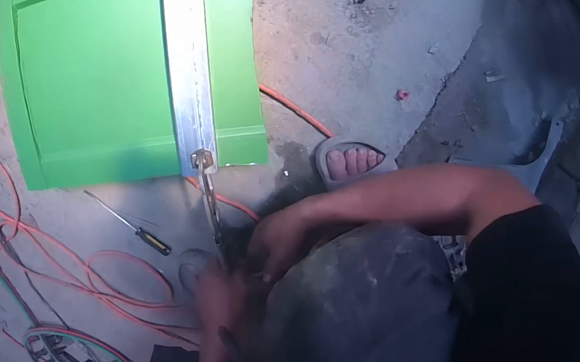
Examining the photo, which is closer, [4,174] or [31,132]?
[31,132]

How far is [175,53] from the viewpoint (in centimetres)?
34.8

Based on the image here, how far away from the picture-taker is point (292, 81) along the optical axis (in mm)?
476

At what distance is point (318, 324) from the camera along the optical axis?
162 mm

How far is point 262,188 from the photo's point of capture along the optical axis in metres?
0.556

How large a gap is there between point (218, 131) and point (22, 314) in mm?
1021

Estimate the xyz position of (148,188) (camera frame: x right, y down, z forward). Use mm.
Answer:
(-251, 12, 541)

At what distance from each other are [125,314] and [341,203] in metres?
0.659

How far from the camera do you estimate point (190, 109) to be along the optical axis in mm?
380

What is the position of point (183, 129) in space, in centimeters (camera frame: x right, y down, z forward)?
(-13.2, -6.5, 38.8)

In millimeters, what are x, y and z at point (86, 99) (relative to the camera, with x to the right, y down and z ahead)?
(-261, -109, 355)

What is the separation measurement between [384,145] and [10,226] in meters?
0.857

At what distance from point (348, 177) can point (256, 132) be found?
6.58 inches

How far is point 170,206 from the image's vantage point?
0.558 meters

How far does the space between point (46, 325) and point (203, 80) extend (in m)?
0.995

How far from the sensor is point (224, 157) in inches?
17.45

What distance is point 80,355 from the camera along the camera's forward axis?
0.840 m

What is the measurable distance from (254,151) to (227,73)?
113mm

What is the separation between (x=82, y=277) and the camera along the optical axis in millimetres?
649

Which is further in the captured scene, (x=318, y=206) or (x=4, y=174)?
(x=4, y=174)

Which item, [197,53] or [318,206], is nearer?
[197,53]
